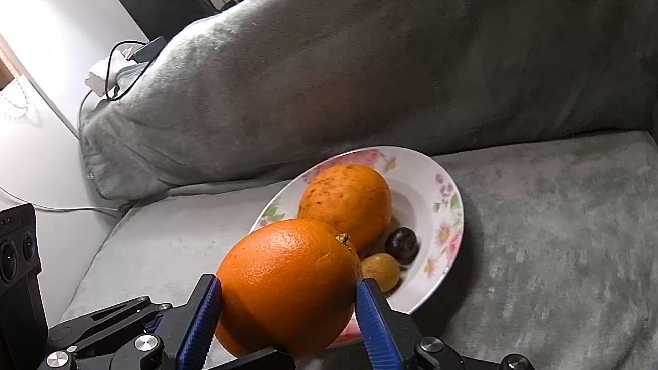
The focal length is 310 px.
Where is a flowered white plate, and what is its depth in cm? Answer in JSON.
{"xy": [427, 203], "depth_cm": 21.2}
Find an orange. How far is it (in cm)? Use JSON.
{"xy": [289, 278], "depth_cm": 11.3}
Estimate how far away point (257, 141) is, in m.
0.324
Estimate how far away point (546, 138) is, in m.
0.191
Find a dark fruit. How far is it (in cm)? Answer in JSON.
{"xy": [402, 244], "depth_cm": 19.9}
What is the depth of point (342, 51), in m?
0.222
